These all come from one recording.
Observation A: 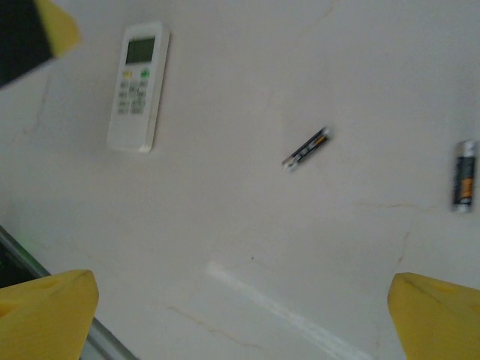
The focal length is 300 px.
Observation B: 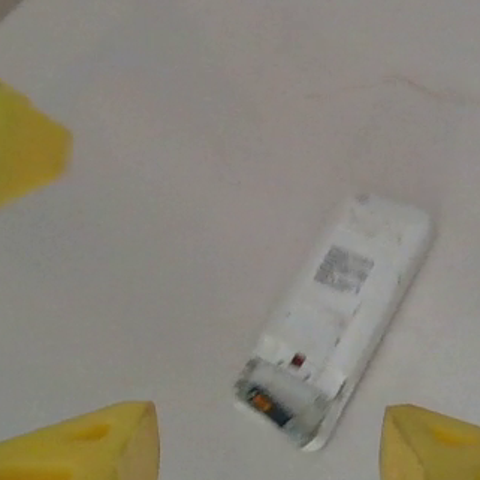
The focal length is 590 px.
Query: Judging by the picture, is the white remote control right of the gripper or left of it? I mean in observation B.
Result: Right.
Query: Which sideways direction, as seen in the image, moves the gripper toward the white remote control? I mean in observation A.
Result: Left.
